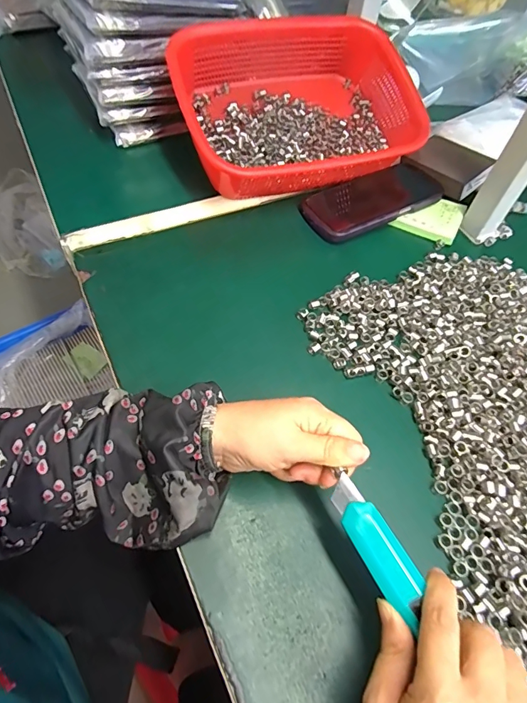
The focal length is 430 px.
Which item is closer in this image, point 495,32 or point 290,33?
point 290,33

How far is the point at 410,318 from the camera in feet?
1.387

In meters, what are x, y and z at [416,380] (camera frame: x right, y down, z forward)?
(0.139, 0.027, 0.386)

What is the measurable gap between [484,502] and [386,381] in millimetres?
122

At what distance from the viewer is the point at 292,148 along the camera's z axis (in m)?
0.531

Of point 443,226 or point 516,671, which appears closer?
point 516,671

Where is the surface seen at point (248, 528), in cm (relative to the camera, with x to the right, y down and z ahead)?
(-1.1, 13.0, 31.1)

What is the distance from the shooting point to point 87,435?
284 millimetres

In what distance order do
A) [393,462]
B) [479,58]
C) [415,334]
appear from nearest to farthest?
[393,462] < [415,334] < [479,58]

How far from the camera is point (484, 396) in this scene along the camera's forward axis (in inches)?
14.68

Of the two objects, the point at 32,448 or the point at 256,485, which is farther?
the point at 256,485

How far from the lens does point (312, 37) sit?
0.548m

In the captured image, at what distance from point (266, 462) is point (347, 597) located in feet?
0.370

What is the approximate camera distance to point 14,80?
696mm

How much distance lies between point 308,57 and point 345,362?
1.438ft

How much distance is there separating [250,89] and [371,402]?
44.7 cm

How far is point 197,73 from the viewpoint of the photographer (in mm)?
524

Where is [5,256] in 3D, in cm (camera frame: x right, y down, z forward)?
(-88.4, -32.5, 146.1)

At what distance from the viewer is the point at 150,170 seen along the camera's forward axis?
597 mm

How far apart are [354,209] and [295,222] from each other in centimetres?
7.6

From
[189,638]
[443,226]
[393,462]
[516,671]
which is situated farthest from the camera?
[189,638]

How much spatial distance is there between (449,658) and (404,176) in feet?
1.680

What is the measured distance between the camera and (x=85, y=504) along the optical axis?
29.2 centimetres
